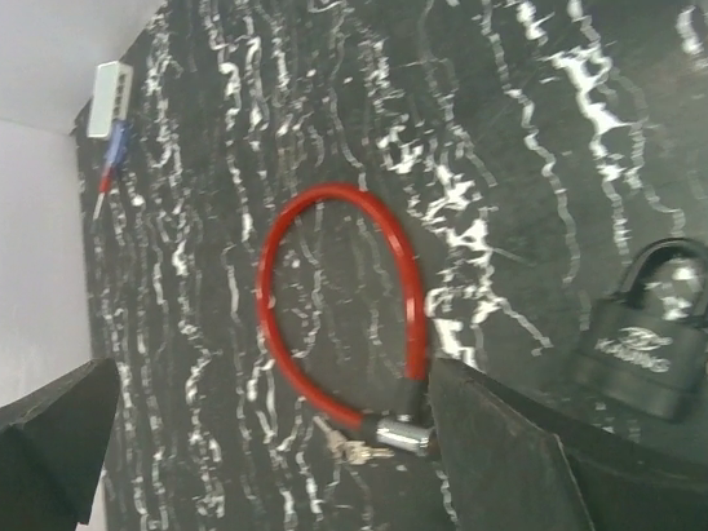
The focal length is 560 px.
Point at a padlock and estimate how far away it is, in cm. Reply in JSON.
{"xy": [640, 358], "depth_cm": 27.7}
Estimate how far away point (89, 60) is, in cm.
80.4
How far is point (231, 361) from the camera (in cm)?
56.6
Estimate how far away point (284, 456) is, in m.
0.502
